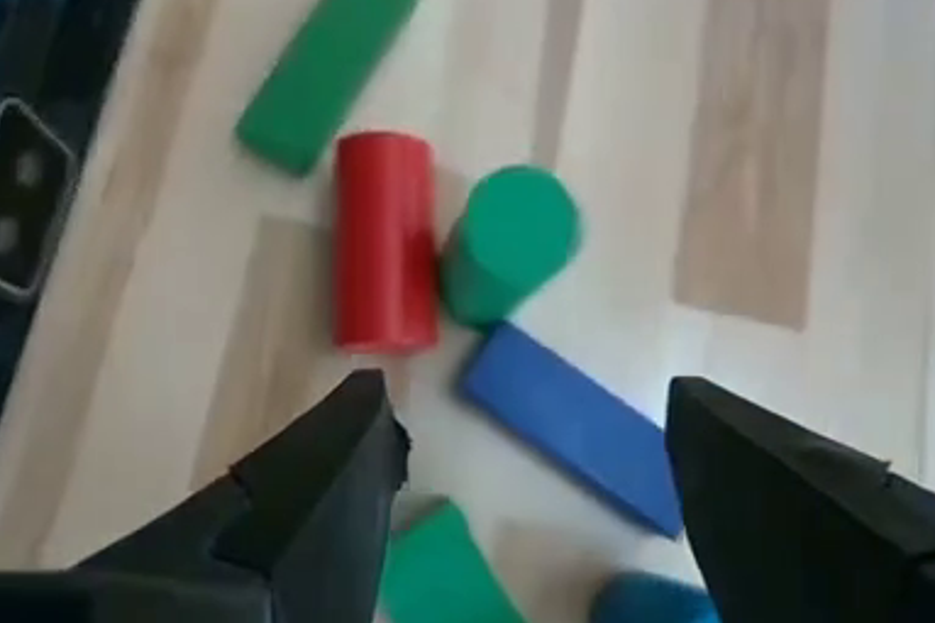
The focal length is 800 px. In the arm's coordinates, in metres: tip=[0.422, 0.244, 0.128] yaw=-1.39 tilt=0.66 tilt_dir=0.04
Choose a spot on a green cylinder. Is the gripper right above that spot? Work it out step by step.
Green cylinder: at (511, 245)
Where the gripper would land: (451, 461)
Error right in the image ≈ 0.007 m
Error up in the image ≈ 0.045 m
Image right, in the arm's axes = (cos(yaw), sin(yaw)) = (cos(-1.39), sin(-1.39)) = (0.180, -0.984)
Image up, in the arm's axes = (-sin(yaw), cos(yaw)) = (0.984, 0.180)
Move = error right * image right + error up * image up = 0.007 * (0.180, -0.984) + 0.045 * (0.984, 0.180) = (0.046, 0.001) m
Target = tip + move = (0.422, 0.244) + (0.046, 0.001) = (0.468, 0.245) m
Length of the move = sqrt(0.046^2 + 0.001^2) = 0.046 m
Lined up (within 0.02 m)? 0.046 >= 0.02, so no
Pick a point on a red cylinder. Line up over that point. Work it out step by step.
Red cylinder: at (386, 269)
Where the gripper would land: (451, 461)
Error right in the image ≈ -0.021 m
Error up in the image ≈ 0.048 m
Image right, in the arm's axes = (cos(yaw), sin(yaw)) = (cos(-1.39), sin(-1.39)) = (0.180, -0.984)
Image up, in the arm's axes = (-sin(yaw), cos(yaw)) = (0.984, 0.180)
Move = error right * image right + error up * image up = -0.021 * (0.180, -0.984) + 0.048 * (0.984, 0.180) = (0.043, 0.029) m
Target = tip + move = (0.422, 0.244) + (0.043, 0.029) = (0.465, 0.273) m
Length of the move = sqrt(0.043^2 + 0.029^2) = 0.052 m
Lined up already (within 0.02 m)? 0.052 >= 0.02, so no
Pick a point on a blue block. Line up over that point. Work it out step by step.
Blue block: at (523, 384)
Where the gripper would land: (451, 461)
Error right in the image ≈ 0.018 m
Error up in the image ≈ 0.020 m
Image right, in the arm's axes = (cos(yaw), sin(yaw)) = (cos(-1.39), sin(-1.39)) = (0.180, -0.984)
Image up, in the arm's axes = (-sin(yaw), cos(yaw)) = (0.984, 0.180)
Move = error right * image right + error up * image up = 0.018 * (0.180, -0.984) + 0.020 * (0.984, 0.180) = (0.023, -0.014) m
Target = tip + move = (0.422, 0.244) + (0.023, -0.014) = (0.445, 0.230) m
Length of the move = sqrt(0.023^2 + (-0.014)^2) = 0.027 m
Lined up already (within 0.02 m)? 0.027 >= 0.02, so no
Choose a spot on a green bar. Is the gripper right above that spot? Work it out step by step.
Green bar: at (328, 62)
Where the gripper would land: (451, 461)
Error right in the image ≈ -0.041 m
Error up in the image ≈ 0.115 m
Image right, in the arm's axes = (cos(yaw), sin(yaw)) = (cos(-1.39), sin(-1.39)) = (0.180, -0.984)
Image up, in the arm's axes = (-sin(yaw), cos(yaw)) = (0.984, 0.180)
Move = error right * image right + error up * image up = -0.041 * (0.180, -0.984) + 0.115 * (0.984, 0.180) = (0.106, 0.061) m
Target = tip + move = (0.422, 0.244) + (0.106, 0.061) = (0.528, 0.305) m
Length of the move = sqrt(0.106^2 + 0.061^2) = 0.122 m
Lined up (within 0.02 m)? 0.122 >= 0.02, so no
